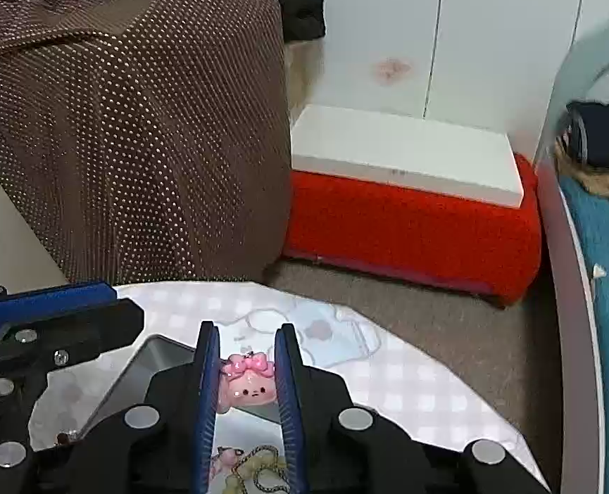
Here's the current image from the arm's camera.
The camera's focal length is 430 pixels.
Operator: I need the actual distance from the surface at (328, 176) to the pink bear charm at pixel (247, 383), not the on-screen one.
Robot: 992 mm
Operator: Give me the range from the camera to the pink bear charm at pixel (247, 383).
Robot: 119 mm
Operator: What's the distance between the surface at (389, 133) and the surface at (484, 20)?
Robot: 424 mm
